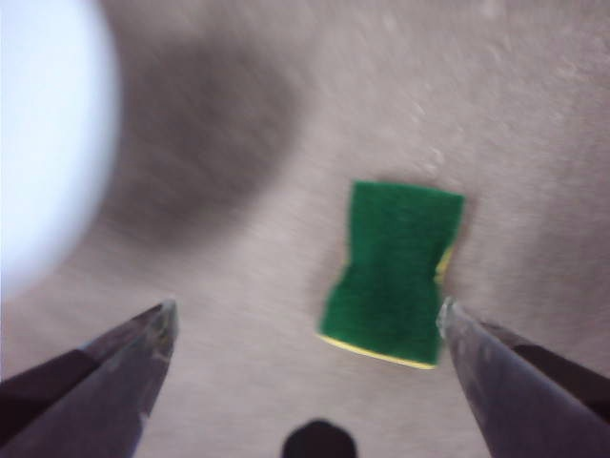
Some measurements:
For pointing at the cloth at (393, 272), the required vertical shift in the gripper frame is down.
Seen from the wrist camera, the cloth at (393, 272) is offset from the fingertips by 4.7 cm to the right.
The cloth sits 24.6 cm from the camera.
